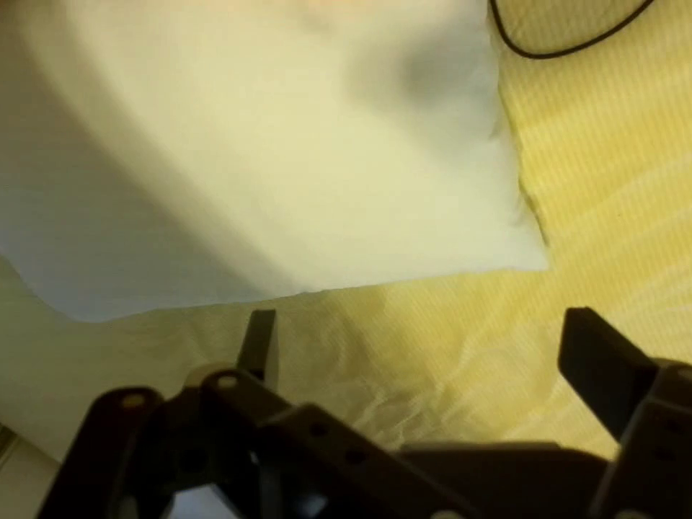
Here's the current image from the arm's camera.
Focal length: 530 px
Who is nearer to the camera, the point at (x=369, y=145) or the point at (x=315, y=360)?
the point at (x=369, y=145)
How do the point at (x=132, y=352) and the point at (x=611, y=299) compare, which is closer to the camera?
the point at (x=611, y=299)
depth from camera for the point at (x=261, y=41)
approximately 41.6 cm
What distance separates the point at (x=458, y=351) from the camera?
approximately 84.1 cm
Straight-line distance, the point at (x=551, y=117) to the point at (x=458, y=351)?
approximately 39.2 cm
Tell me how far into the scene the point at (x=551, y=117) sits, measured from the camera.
approximately 59.6 cm
